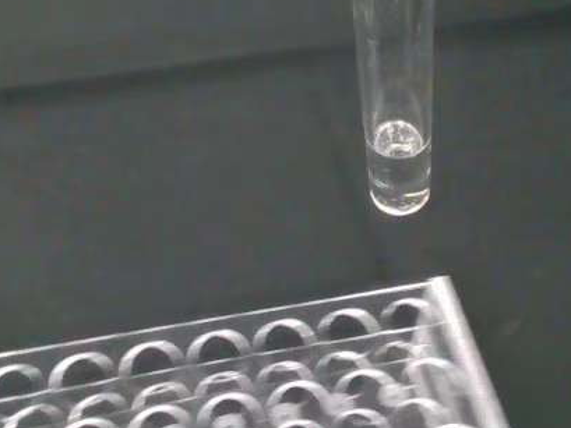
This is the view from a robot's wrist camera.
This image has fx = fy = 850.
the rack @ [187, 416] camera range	0.355m
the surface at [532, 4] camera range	0.520m
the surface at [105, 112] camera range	0.465m
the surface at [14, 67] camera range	0.485m
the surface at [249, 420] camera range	0.354m
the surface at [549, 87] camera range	0.479m
